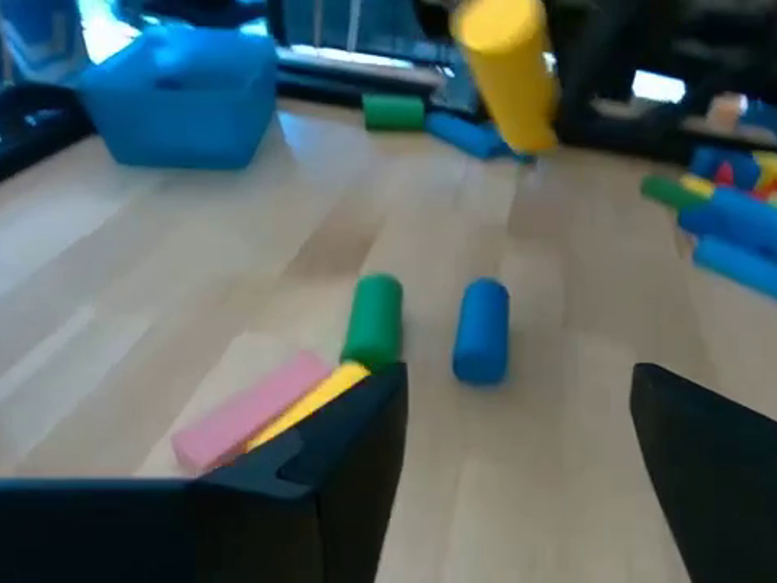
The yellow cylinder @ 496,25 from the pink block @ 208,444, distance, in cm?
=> 20.6 centimeters
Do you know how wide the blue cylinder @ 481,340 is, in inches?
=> 1.1 inches
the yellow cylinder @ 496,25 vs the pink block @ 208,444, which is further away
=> the pink block
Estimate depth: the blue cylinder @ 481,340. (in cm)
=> 27.7 centimeters
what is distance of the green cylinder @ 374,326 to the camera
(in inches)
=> 10.9 inches
